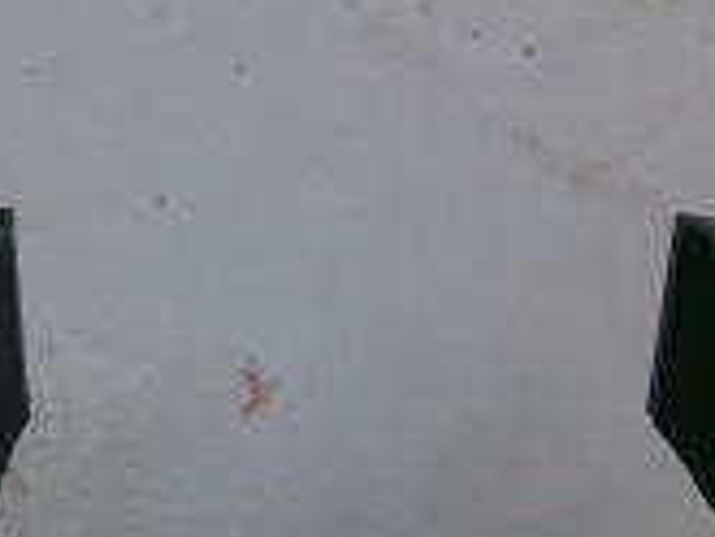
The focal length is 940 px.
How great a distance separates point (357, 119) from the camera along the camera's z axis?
0.237m

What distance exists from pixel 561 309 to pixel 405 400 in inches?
1.59

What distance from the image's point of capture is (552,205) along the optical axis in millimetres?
222

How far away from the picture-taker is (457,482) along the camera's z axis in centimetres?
17.8

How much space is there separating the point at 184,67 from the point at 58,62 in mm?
35

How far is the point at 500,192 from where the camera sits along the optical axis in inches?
8.82

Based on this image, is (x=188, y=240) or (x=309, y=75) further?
(x=309, y=75)

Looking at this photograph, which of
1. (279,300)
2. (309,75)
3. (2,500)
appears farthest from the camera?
(309,75)

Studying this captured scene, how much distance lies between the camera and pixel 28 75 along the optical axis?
24.2 centimetres

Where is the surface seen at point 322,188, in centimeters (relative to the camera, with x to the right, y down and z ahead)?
(-0.9, -1.9, 22.2)

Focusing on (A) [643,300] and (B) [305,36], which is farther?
(B) [305,36]

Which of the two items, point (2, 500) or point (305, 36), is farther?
point (305, 36)

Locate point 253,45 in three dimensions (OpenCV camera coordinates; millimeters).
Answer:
(-29, -61, 253)

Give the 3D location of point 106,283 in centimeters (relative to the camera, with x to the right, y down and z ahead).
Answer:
(-5.5, 0.3, 20.1)

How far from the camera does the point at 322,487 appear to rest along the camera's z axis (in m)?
0.176

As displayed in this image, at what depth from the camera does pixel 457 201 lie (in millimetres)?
221

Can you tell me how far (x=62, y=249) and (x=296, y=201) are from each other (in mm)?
55

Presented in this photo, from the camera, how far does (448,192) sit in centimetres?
22.3

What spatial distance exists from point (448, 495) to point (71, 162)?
119 millimetres

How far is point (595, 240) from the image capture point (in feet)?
0.709

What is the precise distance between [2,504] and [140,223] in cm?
7.1

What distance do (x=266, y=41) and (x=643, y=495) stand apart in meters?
0.149

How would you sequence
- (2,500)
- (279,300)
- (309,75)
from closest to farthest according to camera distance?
(2,500), (279,300), (309,75)
